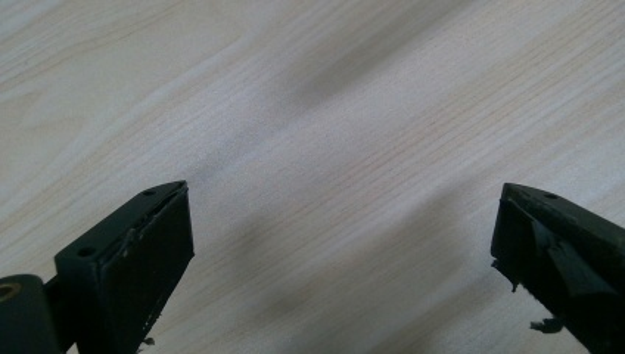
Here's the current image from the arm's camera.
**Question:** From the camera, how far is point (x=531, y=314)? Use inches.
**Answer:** 4.2 in

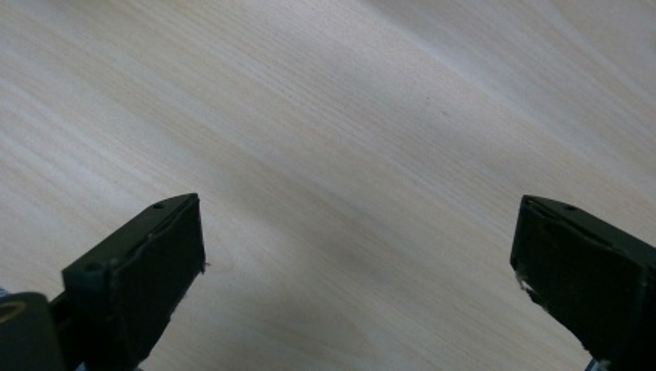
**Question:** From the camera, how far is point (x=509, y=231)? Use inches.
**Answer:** 6.2 in

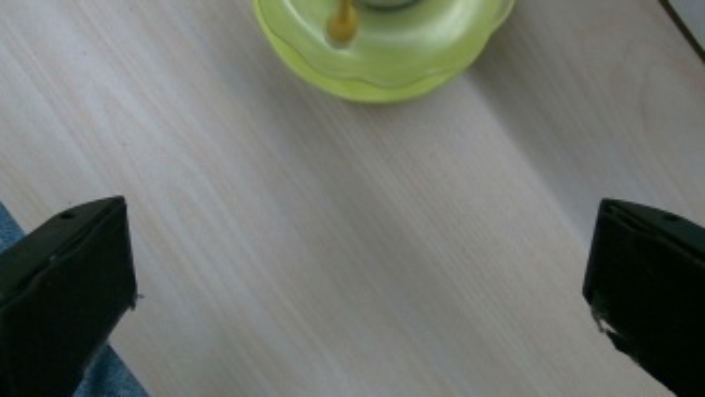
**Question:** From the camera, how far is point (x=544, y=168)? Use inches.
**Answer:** 8.0 in

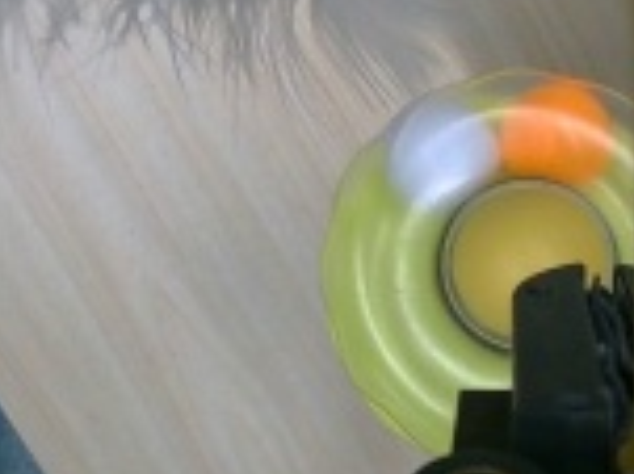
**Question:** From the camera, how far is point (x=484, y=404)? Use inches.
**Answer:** 3.8 in

